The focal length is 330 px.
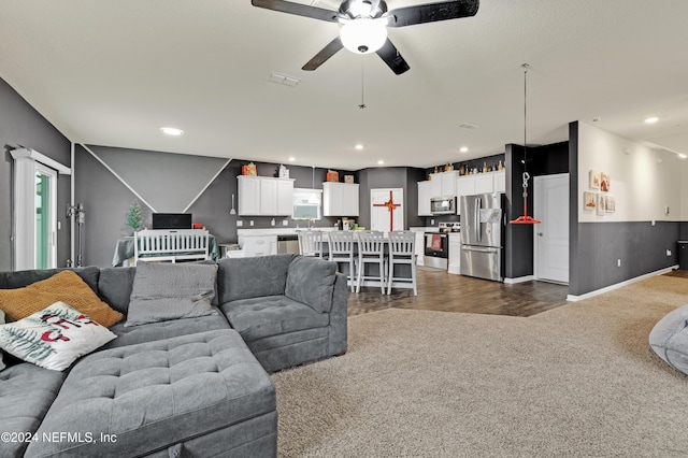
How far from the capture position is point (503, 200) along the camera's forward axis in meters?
6.30

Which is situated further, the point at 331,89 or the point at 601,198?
the point at 601,198

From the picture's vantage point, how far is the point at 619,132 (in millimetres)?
5281

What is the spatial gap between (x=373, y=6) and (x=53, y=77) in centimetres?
327

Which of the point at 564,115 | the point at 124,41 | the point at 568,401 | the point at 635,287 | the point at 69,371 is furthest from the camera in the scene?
the point at 635,287

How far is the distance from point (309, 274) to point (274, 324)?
1.67 feet

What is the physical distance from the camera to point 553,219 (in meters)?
6.20

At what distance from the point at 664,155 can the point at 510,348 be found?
6.98 meters

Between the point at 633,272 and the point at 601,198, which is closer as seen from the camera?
the point at 601,198

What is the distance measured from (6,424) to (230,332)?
0.99m

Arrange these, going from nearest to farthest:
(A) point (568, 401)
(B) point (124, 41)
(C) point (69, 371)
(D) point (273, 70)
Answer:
(C) point (69, 371), (A) point (568, 401), (B) point (124, 41), (D) point (273, 70)

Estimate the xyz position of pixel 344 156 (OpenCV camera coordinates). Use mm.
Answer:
(11, -1546, 7051)

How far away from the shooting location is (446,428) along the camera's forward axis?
1.79 meters

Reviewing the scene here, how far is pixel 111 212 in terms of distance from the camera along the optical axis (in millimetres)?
6141

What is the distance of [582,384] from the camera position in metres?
2.30

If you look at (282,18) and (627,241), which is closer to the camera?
(282,18)

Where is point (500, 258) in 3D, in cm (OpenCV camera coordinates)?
(294, 56, 622)

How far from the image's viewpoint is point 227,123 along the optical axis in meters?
4.69

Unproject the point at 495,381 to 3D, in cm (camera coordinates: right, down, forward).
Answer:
(106, 107, 233)

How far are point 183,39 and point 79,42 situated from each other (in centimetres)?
83

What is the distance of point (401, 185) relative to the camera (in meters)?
8.38

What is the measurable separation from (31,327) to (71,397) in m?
0.64

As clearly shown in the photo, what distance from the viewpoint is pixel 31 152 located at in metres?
3.65
